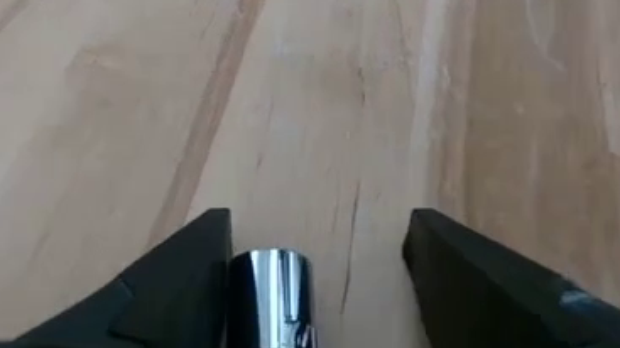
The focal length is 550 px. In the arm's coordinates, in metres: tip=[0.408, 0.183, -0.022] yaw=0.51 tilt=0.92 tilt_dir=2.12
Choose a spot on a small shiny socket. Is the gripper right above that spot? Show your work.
Small shiny socket: pixel (271, 318)
Going straight down, the gripper lands at: (326, 227)
Offset right in the picture: about -0.010 m
Offset up in the picture: about -0.026 m
Picture right, in the arm's axes = (cos(yaw), sin(yaw)) = (cos(0.51), sin(0.51)) = (0.873, 0.488)
Picture up, in the arm's axes = (-sin(yaw), cos(yaw)) = (-0.488, 0.873)
Move = offset right * picture right + offset up * picture up = -0.010 * (0.873, 0.488) + (-0.026) * (-0.488, 0.873) = (0.004, -0.028) m
Target = tip + move = (0.408, 0.183) + (0.004, -0.028) = (0.412, 0.155) m
Length of the move = sqrt(0.004^2 + (-0.028)^2) = 0.028 m
Lined up (within 0.02 m)? 0.028 >= 0.02, so no
